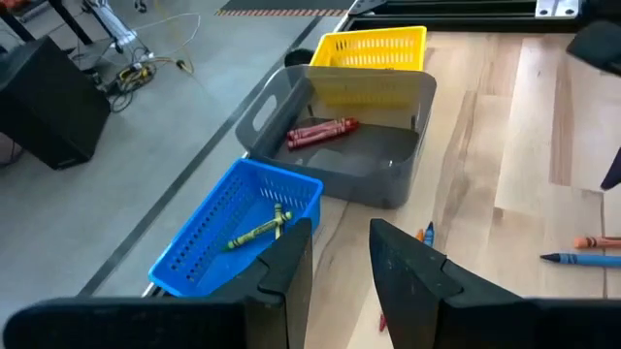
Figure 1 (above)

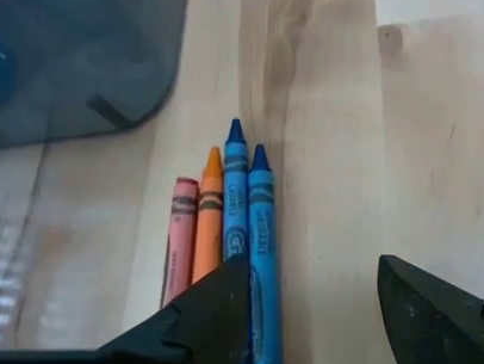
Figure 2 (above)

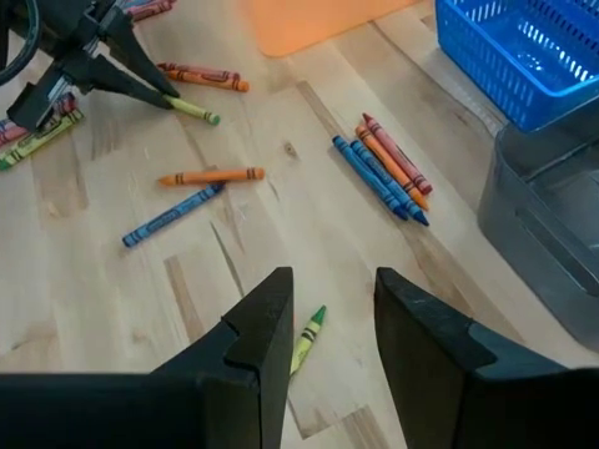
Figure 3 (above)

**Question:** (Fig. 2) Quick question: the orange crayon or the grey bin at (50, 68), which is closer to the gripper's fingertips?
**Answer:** the orange crayon

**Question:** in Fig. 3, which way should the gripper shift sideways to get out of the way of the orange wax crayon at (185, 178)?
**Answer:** right

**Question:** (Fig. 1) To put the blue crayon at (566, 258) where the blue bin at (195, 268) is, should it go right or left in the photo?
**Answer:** left

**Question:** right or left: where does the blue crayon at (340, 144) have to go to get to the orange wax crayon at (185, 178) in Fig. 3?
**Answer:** left

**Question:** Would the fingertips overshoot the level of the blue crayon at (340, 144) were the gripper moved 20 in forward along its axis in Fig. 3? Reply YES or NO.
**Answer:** YES

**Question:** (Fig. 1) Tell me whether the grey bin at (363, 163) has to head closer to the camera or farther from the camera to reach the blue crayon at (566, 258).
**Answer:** closer

